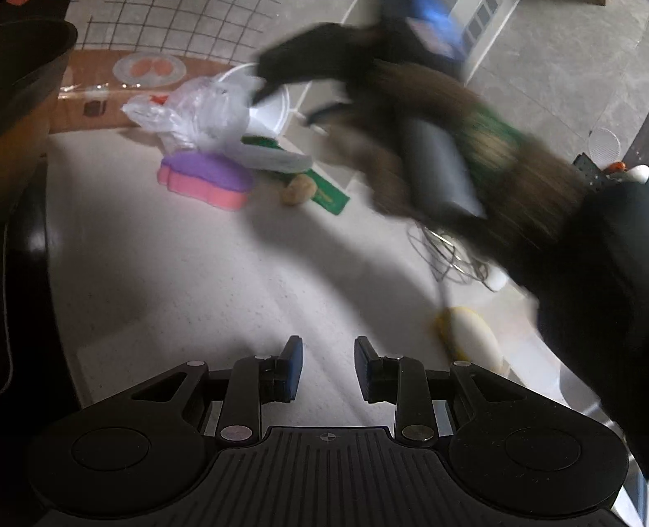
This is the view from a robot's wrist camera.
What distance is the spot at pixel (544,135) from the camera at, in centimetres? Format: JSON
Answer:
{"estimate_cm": 43.8}
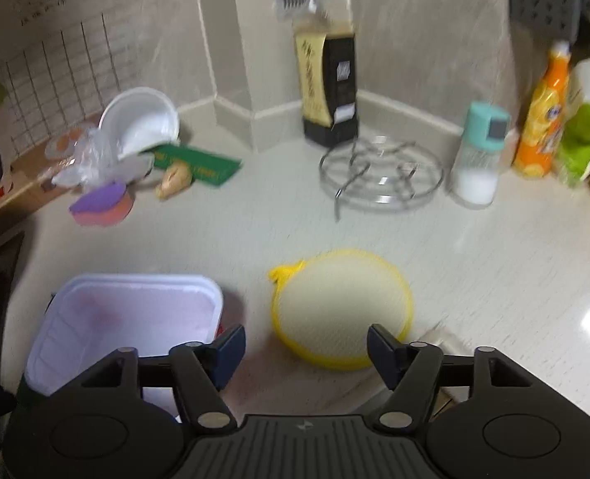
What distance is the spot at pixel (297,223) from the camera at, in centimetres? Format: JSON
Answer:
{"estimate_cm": 32.7}
